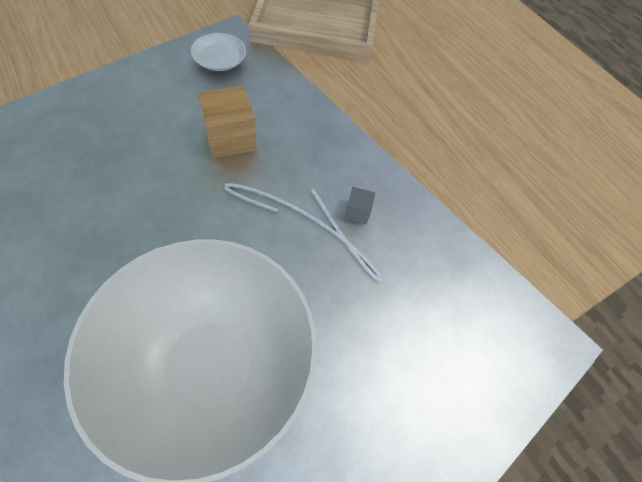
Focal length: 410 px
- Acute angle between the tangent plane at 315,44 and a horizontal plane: 90 deg
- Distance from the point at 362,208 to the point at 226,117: 153 mm
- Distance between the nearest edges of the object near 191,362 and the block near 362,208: 105 mm
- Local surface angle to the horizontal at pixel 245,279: 58 deg
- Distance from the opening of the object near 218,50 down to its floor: 8 mm
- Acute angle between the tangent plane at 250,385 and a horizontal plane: 12 deg
